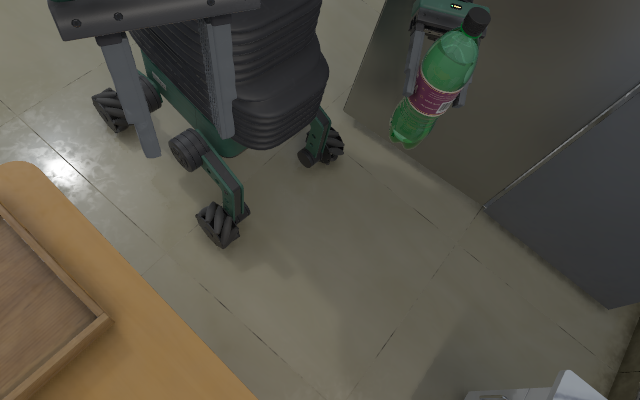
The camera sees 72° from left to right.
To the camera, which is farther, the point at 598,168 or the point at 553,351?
the point at 553,351

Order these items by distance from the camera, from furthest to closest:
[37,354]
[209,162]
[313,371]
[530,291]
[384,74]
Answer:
[530,291] > [384,74] > [313,371] > [209,162] > [37,354]

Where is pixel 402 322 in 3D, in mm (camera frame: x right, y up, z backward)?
(228, -338, -1209)

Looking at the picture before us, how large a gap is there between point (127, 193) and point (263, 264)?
42.7 centimetres

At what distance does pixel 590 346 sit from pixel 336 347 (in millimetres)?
764

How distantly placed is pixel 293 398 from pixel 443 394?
0.397 m

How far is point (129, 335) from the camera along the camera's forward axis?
665mm

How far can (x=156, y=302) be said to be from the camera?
0.692 metres

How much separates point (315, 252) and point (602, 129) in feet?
2.483

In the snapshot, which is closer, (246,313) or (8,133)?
(246,313)

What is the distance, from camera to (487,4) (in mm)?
896

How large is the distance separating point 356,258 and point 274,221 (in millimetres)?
260

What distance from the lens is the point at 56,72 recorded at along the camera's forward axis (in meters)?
1.333

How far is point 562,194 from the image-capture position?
3.737ft

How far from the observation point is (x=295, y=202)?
4.266ft

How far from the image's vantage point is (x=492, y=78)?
1014mm

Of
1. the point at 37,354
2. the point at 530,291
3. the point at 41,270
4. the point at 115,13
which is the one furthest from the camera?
the point at 530,291

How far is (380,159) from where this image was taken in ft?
4.663

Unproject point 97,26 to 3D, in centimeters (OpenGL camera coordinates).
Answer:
(-11.8, 9.2, -23.2)

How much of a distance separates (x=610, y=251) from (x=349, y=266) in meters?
0.695

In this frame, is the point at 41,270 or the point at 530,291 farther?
the point at 530,291

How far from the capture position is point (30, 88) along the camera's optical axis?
1294 millimetres

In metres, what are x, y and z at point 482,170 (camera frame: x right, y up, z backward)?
(0.463, 0.084, -1.247)
